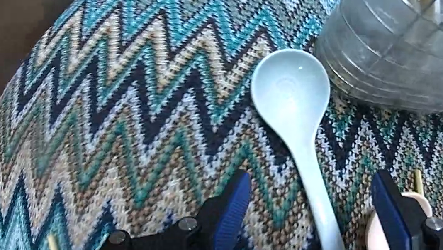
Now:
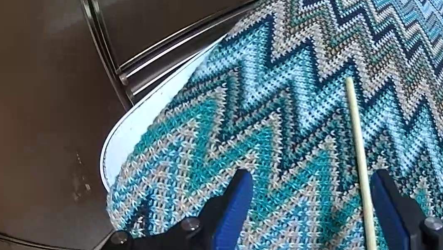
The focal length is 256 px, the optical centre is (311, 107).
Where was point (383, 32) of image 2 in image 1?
[115, 100]
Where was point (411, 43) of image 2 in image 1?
[168, 97]
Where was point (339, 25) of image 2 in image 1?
[51, 126]
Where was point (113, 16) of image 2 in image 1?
out of view
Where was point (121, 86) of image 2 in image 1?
out of view
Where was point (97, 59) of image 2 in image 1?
out of view
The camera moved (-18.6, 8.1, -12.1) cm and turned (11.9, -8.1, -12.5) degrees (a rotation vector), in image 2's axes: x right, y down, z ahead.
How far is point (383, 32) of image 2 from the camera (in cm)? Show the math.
Match in image 1: (115, 100)
Lens distortion: too large to triangulate
Depth ≈ 26.6 cm
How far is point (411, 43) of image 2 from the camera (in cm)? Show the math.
Match in image 1: (168, 97)
Lens distortion: too large to triangulate
Depth ≈ 27.6 cm
